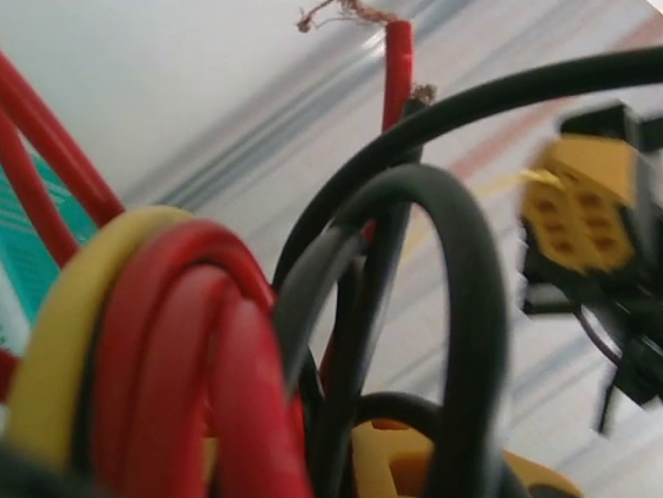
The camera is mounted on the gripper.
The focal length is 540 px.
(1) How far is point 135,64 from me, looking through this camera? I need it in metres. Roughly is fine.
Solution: 0.69 m.
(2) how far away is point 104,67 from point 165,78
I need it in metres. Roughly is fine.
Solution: 0.10 m.
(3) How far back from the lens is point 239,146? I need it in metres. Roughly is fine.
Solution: 0.90 m.
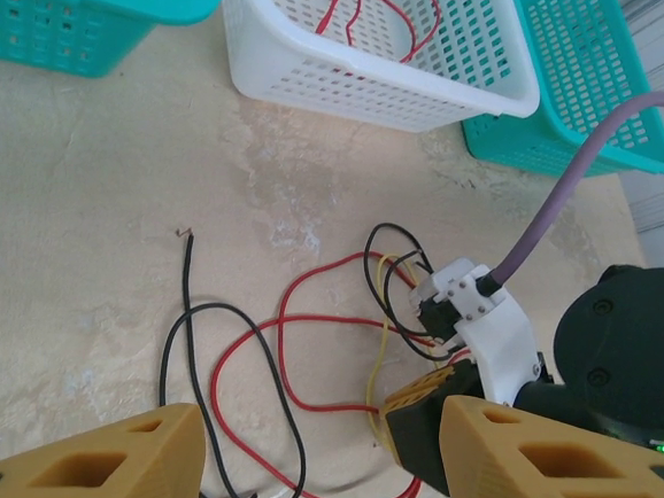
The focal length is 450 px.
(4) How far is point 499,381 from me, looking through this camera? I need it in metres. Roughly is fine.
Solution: 0.22 m.
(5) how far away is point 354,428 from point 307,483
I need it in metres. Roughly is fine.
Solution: 0.05 m.
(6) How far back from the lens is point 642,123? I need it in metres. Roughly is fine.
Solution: 0.54 m.
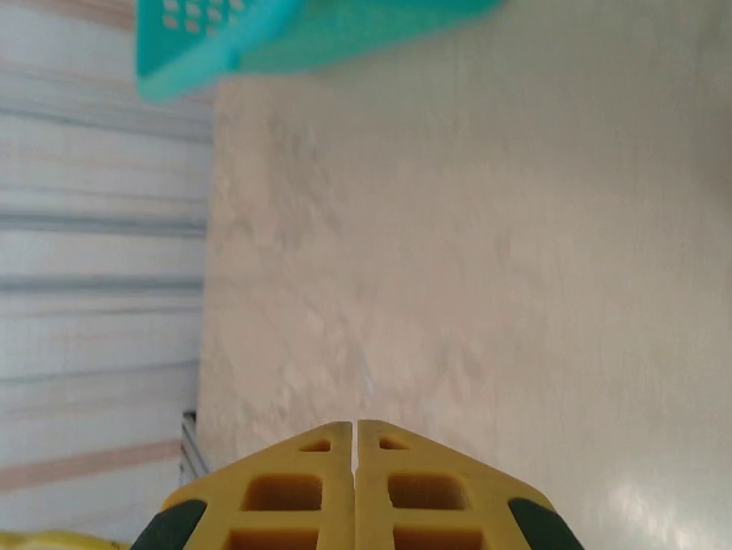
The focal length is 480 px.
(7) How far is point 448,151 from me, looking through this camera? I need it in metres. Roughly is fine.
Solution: 0.22 m.
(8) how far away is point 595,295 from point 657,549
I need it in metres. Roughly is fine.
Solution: 0.08 m.
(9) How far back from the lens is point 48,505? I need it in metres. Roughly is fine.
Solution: 0.57 m.
